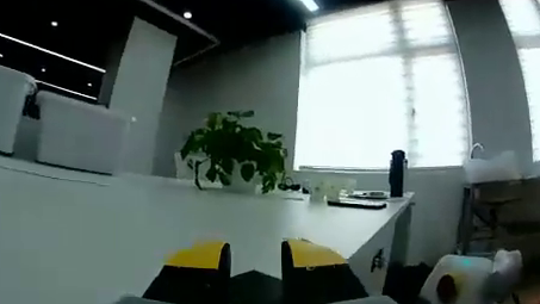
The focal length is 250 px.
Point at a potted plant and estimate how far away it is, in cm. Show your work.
Location: (231, 154)
Endpoints: (218, 181), (259, 128)
Size in pixels = √((259 − 218)² + (181 − 128)²) = 67 px
Real size ≈ 26.9 cm
Depth = focal length × real size / size in pixels = 250 × 26.9 / 67 = 100.4 cm
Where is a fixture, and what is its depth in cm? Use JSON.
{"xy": [255, 292], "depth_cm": 13.2}
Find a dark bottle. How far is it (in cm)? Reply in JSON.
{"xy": [396, 174], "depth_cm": 101.4}
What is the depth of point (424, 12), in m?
2.033
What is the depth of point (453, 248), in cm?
132.2
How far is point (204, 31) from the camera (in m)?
3.385
